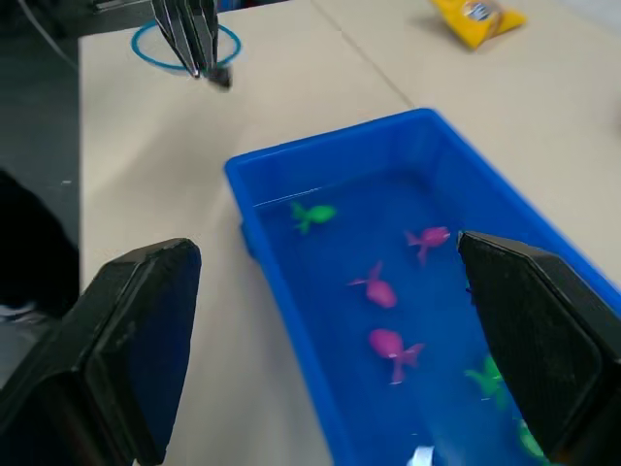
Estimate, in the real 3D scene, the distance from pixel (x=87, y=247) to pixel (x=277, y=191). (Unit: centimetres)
17.9 centimetres
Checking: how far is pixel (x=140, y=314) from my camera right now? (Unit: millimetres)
62 millimetres
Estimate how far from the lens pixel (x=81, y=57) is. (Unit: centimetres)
54.1 centimetres
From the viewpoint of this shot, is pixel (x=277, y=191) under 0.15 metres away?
no
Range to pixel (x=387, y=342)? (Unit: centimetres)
25.2 centimetres
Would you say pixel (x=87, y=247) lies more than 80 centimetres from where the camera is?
no
